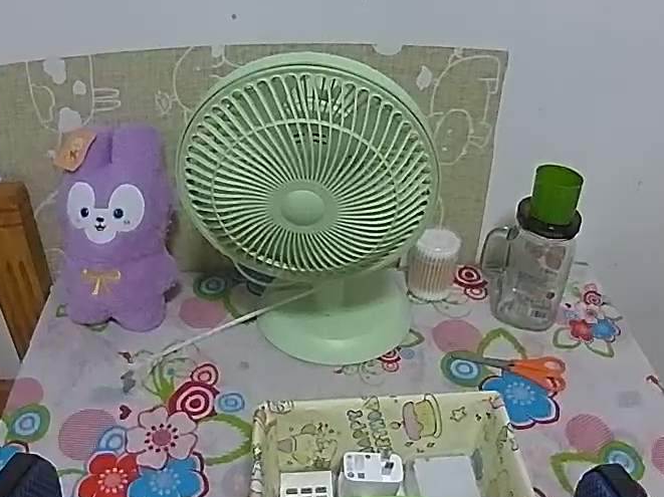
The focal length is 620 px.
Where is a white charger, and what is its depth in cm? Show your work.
Location: (372, 475)
Endpoints: (338, 477), (405, 477)
Size in pixels = 405 − 338 = 67 px
True size ≈ 5.2 cm
Depth = focal length × true size ÷ size in pixels = 620 × 5.2 ÷ 67 = 48.1 cm
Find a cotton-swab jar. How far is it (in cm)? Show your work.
Location: (434, 266)
Endpoints: (427, 300), (436, 227)
Size in pixels = √((436 − 427)² + (300 − 227)²) = 74 px
True size ≈ 8.8 cm
Depth = focal length × true size ÷ size in pixels = 620 × 8.8 ÷ 74 = 73.7 cm
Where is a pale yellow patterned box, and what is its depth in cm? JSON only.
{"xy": [492, 455], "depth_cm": 46.2}
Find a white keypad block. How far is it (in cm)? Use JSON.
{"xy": [306, 495], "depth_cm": 48.1}
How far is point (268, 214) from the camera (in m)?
0.49
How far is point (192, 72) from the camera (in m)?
0.63
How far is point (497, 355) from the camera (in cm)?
65.5
